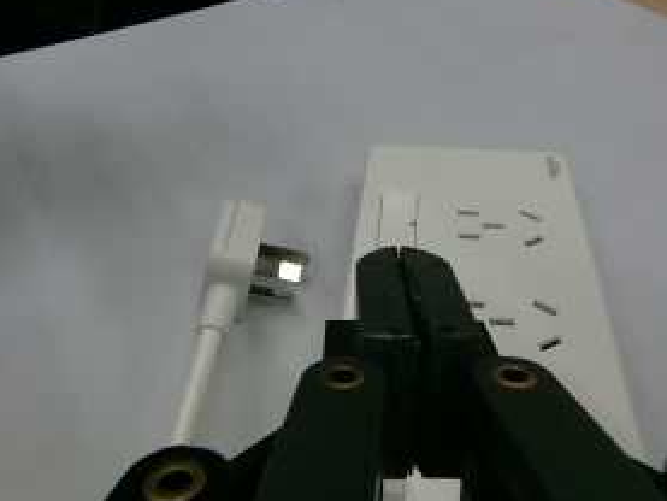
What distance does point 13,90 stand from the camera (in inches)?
13.03

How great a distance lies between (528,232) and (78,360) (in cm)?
17.1

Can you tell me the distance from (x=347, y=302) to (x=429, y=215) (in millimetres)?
46

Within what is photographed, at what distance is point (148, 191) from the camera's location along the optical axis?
257 mm

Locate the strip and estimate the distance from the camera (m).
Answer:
[516, 283], 0.174 m

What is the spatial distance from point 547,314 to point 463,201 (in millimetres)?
58

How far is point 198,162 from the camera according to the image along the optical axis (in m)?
0.271

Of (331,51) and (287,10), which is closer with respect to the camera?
(331,51)

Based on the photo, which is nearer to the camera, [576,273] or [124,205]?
[576,273]

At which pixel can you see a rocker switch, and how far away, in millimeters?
(398, 215), 198 millimeters

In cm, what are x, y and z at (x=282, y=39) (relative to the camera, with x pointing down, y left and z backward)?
(-14.5, 3.4, -36.2)

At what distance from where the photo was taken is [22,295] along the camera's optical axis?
21.7 centimetres

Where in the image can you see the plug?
(246, 251)

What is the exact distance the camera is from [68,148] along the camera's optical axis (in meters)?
0.286

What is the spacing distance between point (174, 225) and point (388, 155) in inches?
3.99

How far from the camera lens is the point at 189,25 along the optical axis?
1.264 feet

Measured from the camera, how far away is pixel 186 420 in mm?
150

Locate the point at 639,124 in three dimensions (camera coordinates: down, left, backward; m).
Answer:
(-0.068, -0.164, -0.273)

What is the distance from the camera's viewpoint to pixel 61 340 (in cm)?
20.0

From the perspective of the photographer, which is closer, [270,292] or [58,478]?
[58,478]
